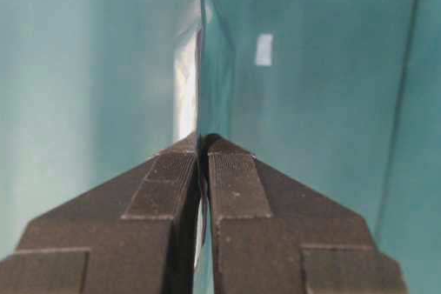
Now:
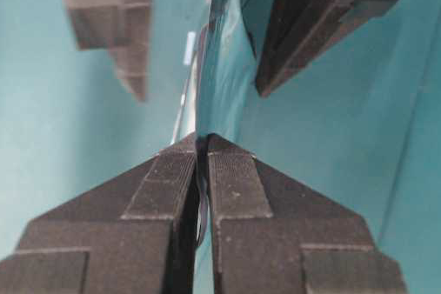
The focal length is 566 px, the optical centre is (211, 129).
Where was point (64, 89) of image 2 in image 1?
[79, 92]
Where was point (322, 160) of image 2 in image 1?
[317, 150]
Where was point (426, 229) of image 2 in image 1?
[422, 213]
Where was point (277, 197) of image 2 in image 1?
on the gripper
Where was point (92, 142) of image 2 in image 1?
[106, 139]
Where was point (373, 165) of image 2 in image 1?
[366, 154]
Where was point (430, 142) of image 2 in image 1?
[419, 130]
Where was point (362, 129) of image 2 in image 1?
[353, 119]
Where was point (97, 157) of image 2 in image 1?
[111, 153]
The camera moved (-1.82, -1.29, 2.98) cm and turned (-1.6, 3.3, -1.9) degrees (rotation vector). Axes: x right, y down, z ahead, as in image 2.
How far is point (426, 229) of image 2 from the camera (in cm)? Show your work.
Same point in image 1: (422, 213)
Lens distortion: small
Without the rotation = (422, 213) rotated by (1.6, -3.3, 1.9) degrees = (382, 202)
Disparity in x = 382 − 426 = -44 px
Pixels from centre = 382 − 211 = 171 px
Depth = (focal length × move right − pixels from centre × move ahead) ÷ disparity = (566 × (-1.82) − 171 × 2.98) ÷ (-44) = (-1030.12 − 509.58) ÷ (-44) = -1539.7 ÷ (-44) = 35.0 cm
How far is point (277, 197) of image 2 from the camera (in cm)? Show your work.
Same point in image 1: it moves with the camera, so can't triangulate
Depth ≈ 10.1 cm
